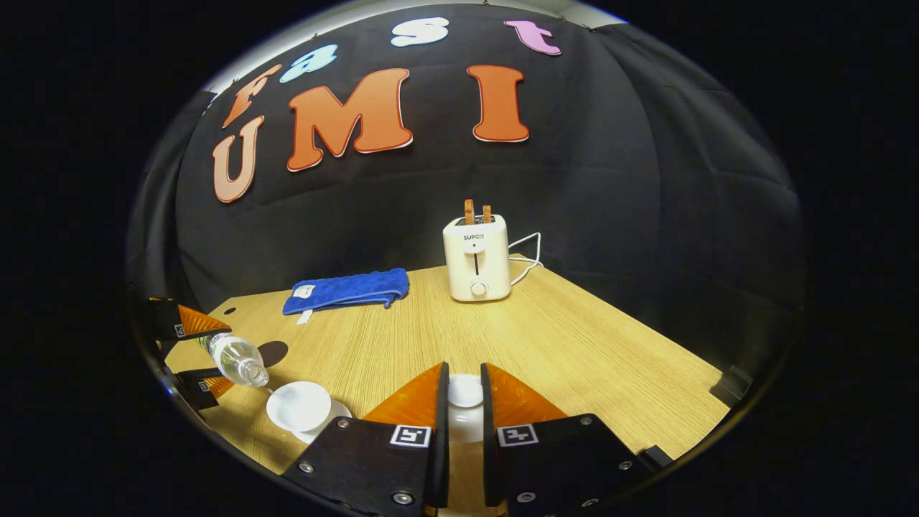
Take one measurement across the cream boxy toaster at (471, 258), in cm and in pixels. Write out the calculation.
Actual size ≈ 12.3 cm
Edge pixels: (446, 261), (507, 255)
Apparent size = √((507 - 446)² + (261 - 255)²) = 61 px
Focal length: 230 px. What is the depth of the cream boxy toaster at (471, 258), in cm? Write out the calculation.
Distance from the camera = focal length · actual size / apparent size = 230 · 12.3 / 61 = 46.4 cm
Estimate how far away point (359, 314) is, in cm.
47.6
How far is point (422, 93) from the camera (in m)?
0.480
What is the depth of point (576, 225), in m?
0.638
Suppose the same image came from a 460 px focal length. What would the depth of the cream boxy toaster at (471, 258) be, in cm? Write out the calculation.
Distance from the camera = focal length · actual size / apparent size = 460 · 12.3 / 61 = 92.8 cm
